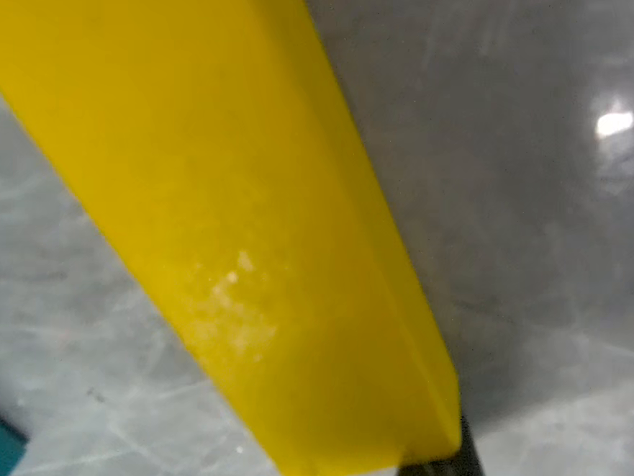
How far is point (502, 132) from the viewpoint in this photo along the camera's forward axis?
6.1 centimetres

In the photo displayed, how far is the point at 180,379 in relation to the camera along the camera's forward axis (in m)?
0.101

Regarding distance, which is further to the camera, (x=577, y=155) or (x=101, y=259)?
(x=101, y=259)

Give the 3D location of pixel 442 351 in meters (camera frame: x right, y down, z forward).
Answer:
(0.022, 0.017, 0.081)

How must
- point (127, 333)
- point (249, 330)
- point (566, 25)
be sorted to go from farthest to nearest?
point (127, 333), point (249, 330), point (566, 25)

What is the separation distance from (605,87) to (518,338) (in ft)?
0.141

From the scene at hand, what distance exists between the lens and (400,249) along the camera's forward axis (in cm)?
7.2

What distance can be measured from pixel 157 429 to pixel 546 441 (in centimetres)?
7.7

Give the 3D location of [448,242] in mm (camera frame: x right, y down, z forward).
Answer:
(21, 1, 73)

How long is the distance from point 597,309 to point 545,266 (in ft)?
0.042

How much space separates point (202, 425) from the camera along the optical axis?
0.108 metres

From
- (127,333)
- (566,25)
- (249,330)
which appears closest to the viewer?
(566,25)

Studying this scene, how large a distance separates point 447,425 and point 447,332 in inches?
0.53

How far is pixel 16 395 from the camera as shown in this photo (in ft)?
0.364

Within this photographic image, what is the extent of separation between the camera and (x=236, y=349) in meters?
0.075

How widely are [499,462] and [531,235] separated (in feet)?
0.175

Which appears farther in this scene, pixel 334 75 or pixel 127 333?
pixel 127 333

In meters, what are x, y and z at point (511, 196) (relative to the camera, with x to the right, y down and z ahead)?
(0.028, -0.005, 0.066)

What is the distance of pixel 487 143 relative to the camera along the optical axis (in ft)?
0.205

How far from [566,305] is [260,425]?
5.2 centimetres

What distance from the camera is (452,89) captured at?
60 millimetres

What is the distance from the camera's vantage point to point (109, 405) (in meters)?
0.108
